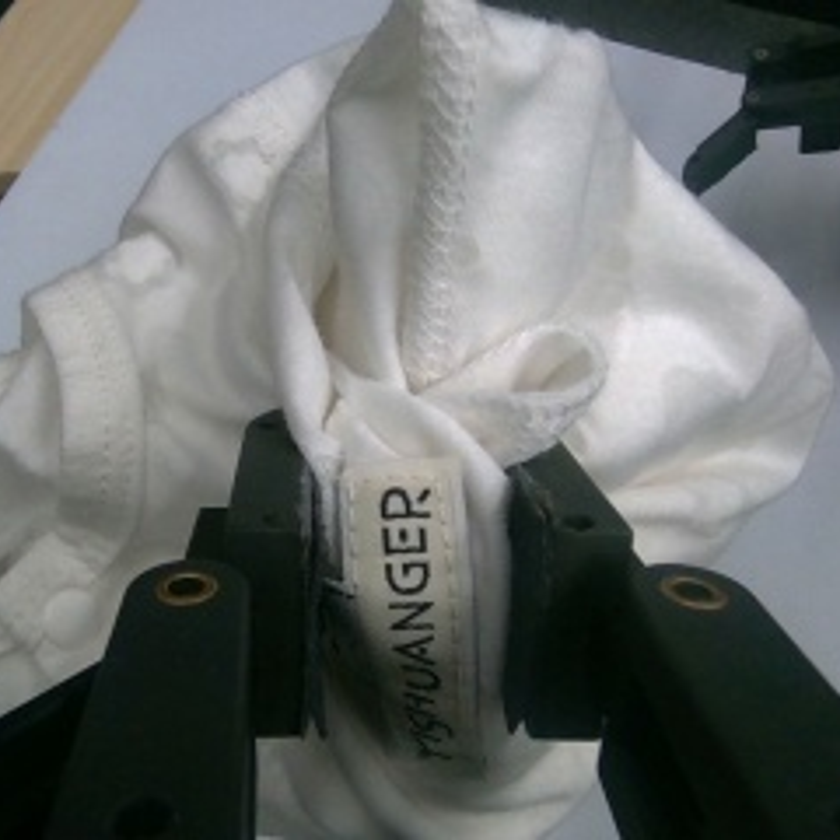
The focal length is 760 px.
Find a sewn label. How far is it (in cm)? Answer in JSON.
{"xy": [400, 495], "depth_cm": 8.3}
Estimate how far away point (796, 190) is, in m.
0.445
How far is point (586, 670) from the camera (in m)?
0.080
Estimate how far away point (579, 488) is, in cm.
8.3
